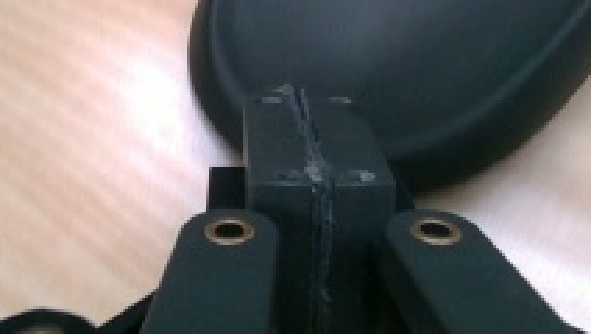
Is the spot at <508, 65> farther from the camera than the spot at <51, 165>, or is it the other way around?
The spot at <51, 165>.
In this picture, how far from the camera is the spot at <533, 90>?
0.109 meters.
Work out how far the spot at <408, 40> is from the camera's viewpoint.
0.121 meters.
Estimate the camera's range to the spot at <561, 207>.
0.138 meters.
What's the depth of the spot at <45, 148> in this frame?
0.157 meters.
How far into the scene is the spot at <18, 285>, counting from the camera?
0.145 meters.
